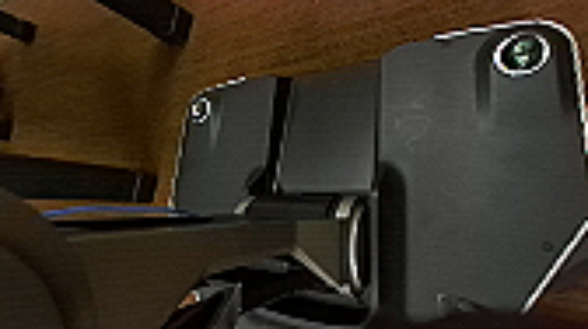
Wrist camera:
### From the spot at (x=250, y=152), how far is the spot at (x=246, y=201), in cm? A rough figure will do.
14

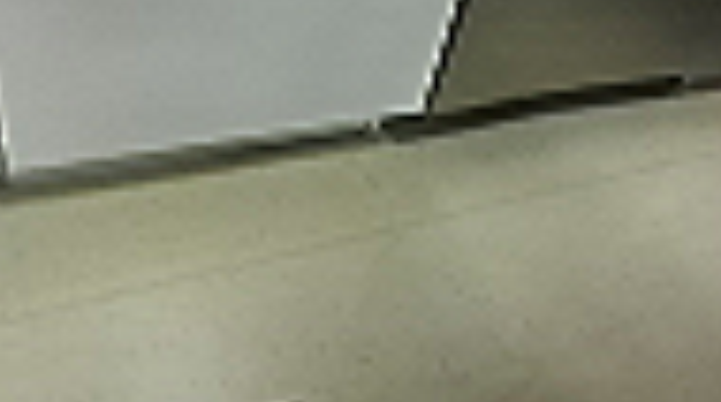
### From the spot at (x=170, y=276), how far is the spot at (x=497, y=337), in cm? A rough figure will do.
36

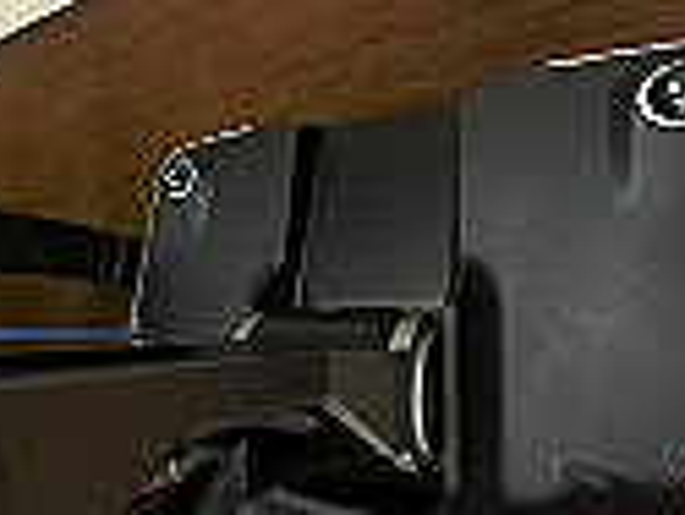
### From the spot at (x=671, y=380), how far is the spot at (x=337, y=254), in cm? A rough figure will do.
32

